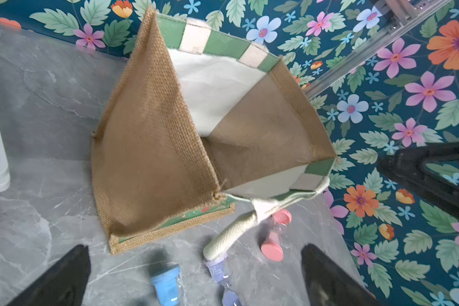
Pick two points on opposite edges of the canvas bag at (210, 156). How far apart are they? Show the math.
True size ~ 31.0 cm
Edge pixels: (181, 230), (257, 43)
Apparent size = sqrt((257 - 181)**2 + (230 - 43)**2) = 202 px
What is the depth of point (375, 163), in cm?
64.0
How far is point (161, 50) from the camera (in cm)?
19.1
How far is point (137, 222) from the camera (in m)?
0.23
